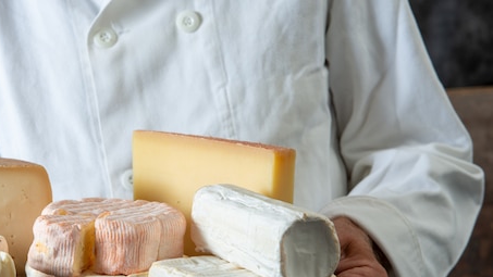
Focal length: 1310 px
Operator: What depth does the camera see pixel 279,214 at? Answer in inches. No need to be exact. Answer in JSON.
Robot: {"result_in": 35}
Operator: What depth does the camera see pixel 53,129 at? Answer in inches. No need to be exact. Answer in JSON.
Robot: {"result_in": 44}
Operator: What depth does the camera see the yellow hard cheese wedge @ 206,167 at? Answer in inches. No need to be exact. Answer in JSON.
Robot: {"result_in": 39}
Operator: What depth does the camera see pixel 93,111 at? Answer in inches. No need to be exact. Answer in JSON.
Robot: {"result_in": 44}
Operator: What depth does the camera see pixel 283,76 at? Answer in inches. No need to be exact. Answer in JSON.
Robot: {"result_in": 44}
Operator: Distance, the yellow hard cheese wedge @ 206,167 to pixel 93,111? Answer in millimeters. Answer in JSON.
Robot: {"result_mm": 163}
